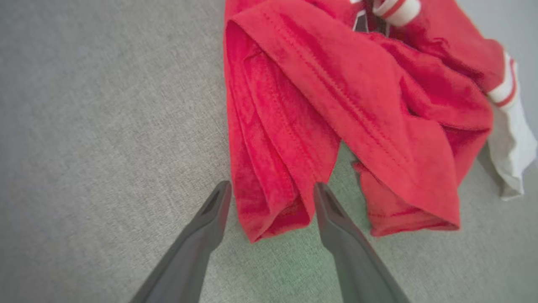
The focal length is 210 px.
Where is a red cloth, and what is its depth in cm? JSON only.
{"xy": [328, 83], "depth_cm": 10.1}
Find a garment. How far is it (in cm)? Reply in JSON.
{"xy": [430, 23], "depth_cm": 11.2}
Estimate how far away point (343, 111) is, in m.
0.104
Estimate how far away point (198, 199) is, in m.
0.126
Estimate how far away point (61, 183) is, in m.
0.118
